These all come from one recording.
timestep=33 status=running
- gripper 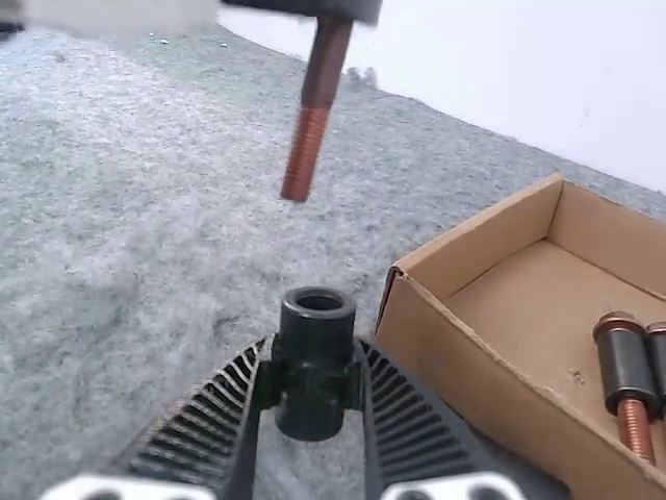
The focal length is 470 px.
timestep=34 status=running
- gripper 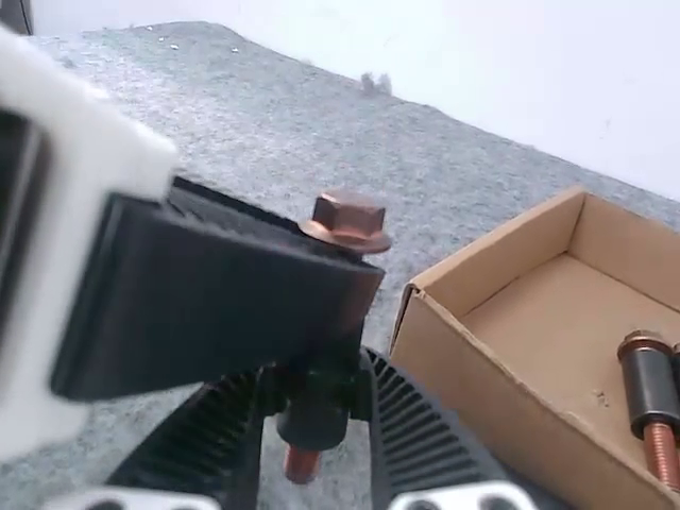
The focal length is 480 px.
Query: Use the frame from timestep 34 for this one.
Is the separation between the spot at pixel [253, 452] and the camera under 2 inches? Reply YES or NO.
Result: NO
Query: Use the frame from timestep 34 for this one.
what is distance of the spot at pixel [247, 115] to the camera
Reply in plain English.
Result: The spot at pixel [247, 115] appears at a camera distance of 16.1 inches.
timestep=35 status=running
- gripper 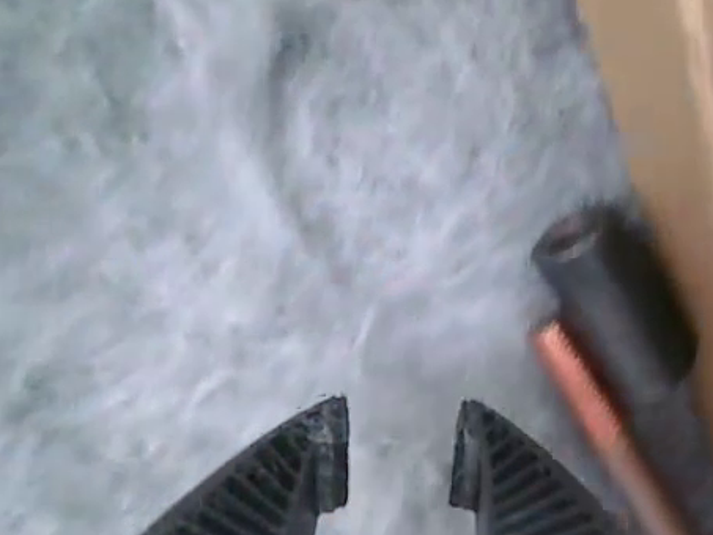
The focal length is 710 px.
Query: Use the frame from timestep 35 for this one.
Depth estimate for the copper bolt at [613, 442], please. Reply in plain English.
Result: The copper bolt at [613, 442] has a depth from the camera of 5.5 inches.
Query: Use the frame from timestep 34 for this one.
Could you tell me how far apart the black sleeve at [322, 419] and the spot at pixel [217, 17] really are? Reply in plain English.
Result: The distance of the black sleeve at [322, 419] from the spot at pixel [217, 17] is about 26.2 inches.
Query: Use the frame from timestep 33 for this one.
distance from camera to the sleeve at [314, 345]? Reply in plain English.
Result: The sleeve at [314, 345] lies at roughly 4.3 inches from the camera.
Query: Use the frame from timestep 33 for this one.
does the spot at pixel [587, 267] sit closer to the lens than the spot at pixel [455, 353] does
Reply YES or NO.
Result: NO
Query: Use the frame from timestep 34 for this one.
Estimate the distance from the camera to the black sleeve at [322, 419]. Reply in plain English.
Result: From the lens, the black sleeve at [322, 419] is about 4.4 inches away.
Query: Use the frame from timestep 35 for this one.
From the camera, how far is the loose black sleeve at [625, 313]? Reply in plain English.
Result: Relative to the camera, the loose black sleeve at [625, 313] sits at a depth of 5.0 inches.
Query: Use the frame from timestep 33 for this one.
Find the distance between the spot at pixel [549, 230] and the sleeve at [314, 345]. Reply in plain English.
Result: The estimated distance from the sleeve at [314, 345] to the spot at pixel [549, 230] is 8.8 inches.
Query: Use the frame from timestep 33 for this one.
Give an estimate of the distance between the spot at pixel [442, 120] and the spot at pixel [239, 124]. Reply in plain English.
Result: The actual distance between the spot at pixel [442, 120] and the spot at pixel [239, 124] is close to 7.8 inches.
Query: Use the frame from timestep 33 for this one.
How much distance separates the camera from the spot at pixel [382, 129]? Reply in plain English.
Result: The z-distance from the camera to the spot at pixel [382, 129] is 16.3 inches.
